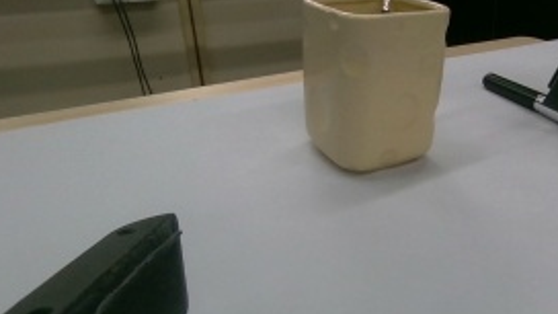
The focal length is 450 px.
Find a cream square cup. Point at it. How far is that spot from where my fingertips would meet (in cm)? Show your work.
Where the fingertips would meet: at (385, 230), depth ≈ 11.4 cm
Cream square cup: at (372, 52), depth ≈ 26.8 cm
Forward = object depth - fingertip depth = 26.8 - 11.4 = 15.4 cm
Right of the fingertips ≈ 0.5 cm
Down from the fingertips ≈ -9.7 cm
Straight-line distance = √(forward² + right² + down²) = √(15.4² + 0.5² + (-9.7)²) = 18.2 cm
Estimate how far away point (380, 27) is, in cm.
26.3
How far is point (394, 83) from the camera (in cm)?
28.7
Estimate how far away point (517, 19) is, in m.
1.393
